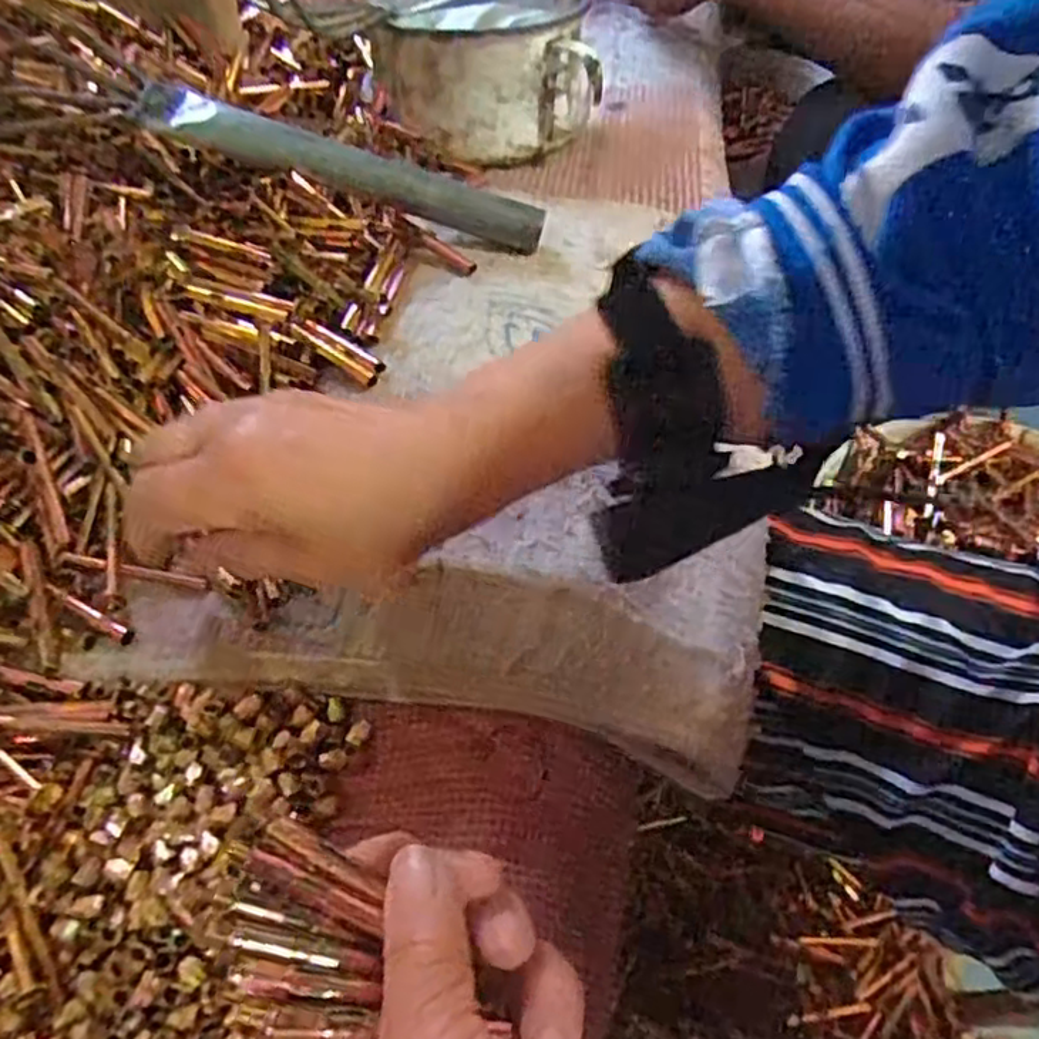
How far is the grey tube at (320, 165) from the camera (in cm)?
45.5
